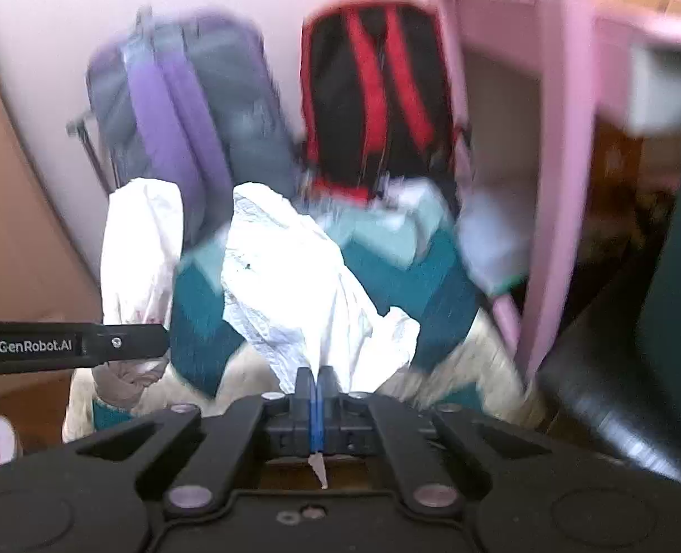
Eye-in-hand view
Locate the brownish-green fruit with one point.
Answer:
No brownish-green fruit in this image
